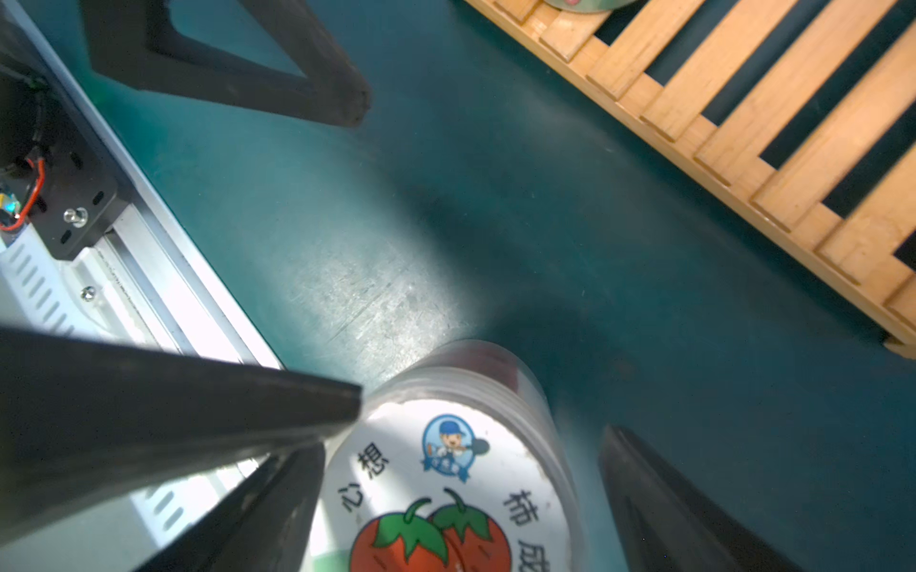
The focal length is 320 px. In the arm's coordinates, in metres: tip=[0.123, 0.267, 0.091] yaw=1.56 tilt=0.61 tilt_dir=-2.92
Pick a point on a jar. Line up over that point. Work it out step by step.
Jar: pixel (447, 494)
Going straight down, the gripper lands at: (460, 451)
Offset right in the picture ≈ -0.002 m
Offset up in the picture ≈ -0.007 m
Picture right, in the arm's axes = (cos(yaw), sin(yaw)) = (cos(1.56), sin(1.56)) = (0.011, 1.000)
Picture up, in the arm's axes = (-sin(yaw), cos(yaw)) = (-1.000, 0.011)
Move = offset right * picture right + offset up * picture up = -0.002 * (0.011, 1.000) + (-0.007) * (-1.000, 0.011) = (0.007, -0.002) m
Goal = tip + move = (0.123, 0.267) + (0.007, -0.002) = (0.130, 0.265) m
Length of the move = sqrt(0.007^2 + (-0.002)^2) = 0.007 m
Lined up before the move (within 0.02 m)? 0.007 < 0.02, so yes
